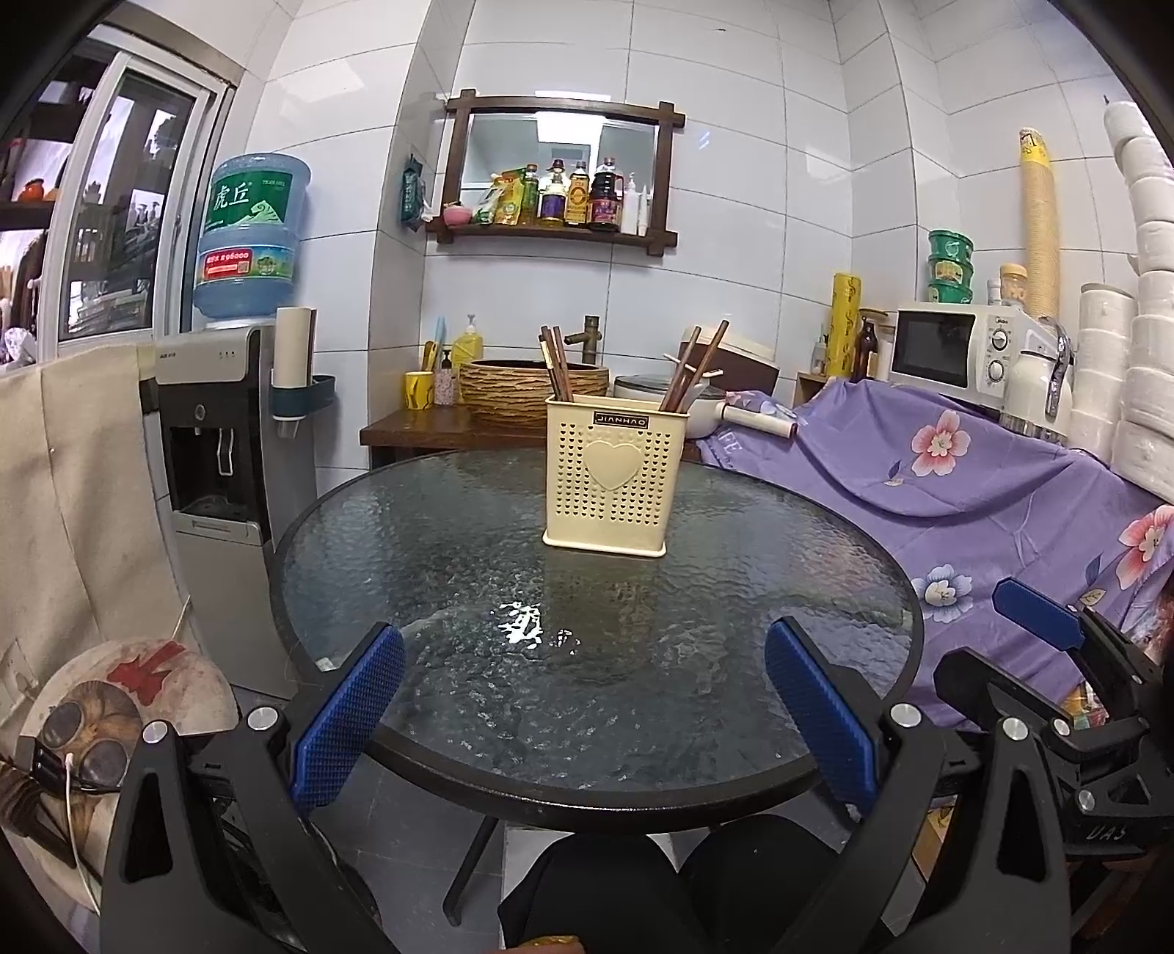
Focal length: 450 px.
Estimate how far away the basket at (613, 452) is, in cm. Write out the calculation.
Physical size: about 13.1 cm
Opposite edges: (546, 468), (675, 481)
Size in the image = sqrt((675 - 546)^2 + (481 - 468)^2) = 130 px
Distance = focal length * physical size / size in the image = 450 * 13.1 / 130 = 45.3 cm
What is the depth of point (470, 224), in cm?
114.0
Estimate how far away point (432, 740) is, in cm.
22.5
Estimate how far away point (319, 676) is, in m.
0.254
